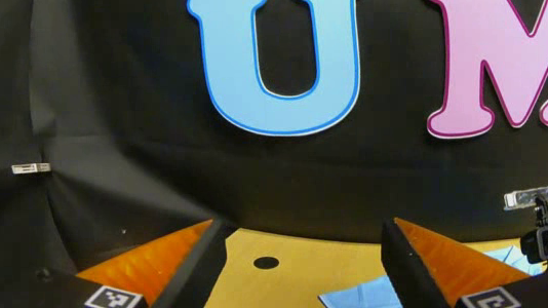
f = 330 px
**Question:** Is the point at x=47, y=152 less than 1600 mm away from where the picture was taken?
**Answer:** yes

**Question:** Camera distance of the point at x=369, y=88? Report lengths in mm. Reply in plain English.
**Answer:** Maybe 495 mm.

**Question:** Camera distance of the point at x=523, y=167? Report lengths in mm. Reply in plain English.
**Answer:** Roughly 468 mm.

